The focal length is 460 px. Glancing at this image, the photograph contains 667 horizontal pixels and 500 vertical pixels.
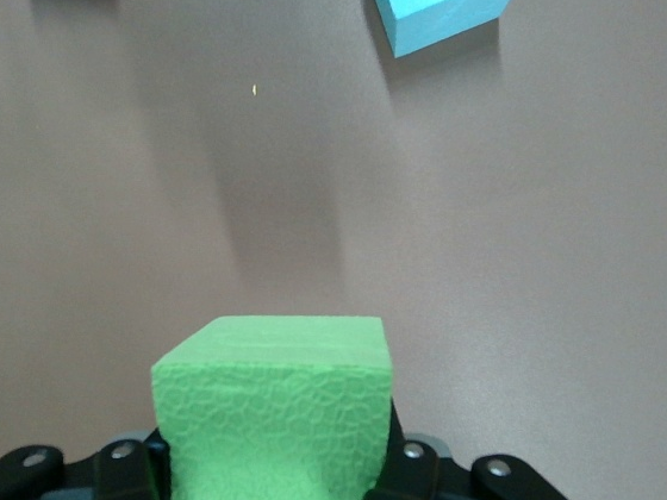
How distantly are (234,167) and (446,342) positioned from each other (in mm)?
169

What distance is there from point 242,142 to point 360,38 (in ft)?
0.304

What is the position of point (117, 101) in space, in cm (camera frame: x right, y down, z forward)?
(-13.9, -9.5, 29.0)

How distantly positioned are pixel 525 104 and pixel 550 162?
3.6 centimetres

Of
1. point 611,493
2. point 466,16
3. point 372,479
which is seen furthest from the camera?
point 611,493

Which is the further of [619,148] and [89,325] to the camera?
[89,325]

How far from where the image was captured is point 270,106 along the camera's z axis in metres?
0.279

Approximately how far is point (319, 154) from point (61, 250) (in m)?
0.188

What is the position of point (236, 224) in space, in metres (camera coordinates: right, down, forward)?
(-0.061, -0.016, 0.289)

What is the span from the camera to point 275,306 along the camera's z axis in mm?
292

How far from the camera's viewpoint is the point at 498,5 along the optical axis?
23.8cm

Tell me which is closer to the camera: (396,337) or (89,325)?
(396,337)

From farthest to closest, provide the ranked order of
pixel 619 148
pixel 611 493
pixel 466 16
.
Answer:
1. pixel 611 493
2. pixel 619 148
3. pixel 466 16

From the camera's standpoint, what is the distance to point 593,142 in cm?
25.9

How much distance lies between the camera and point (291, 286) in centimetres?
28.9

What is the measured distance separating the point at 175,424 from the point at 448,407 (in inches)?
8.11

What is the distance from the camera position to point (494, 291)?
0.901ft

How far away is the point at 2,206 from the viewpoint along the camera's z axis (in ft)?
1.011

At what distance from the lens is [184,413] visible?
4.70 inches

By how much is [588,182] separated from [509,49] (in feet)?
0.286

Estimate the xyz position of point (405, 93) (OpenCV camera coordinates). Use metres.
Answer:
(0.042, -0.091, 0.269)

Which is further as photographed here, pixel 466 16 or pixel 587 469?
pixel 587 469

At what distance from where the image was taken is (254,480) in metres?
0.120
